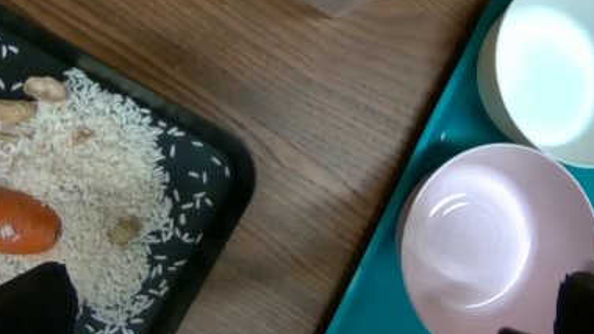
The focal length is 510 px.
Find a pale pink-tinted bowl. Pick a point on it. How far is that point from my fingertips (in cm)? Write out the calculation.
Where the fingertips would meet: pixel (313, 291), depth: about 9.5 cm
Pale pink-tinted bowl: pixel (497, 233), depth: about 32.4 cm
Ahead = object depth - fingertip depth = 32.4 - 9.5 = 22.9 cm
Right of the fingertips: about 11.6 cm
Down from the fingertips: about 4.4 cm
Total distance = sqrt(ahead^2 + right^2 + down^2) = sqrt(22.9^2 + 11.6^2 + 4.4^2) = 26.0 cm
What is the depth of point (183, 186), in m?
0.292
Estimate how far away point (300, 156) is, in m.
0.311
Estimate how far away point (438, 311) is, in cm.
30.2
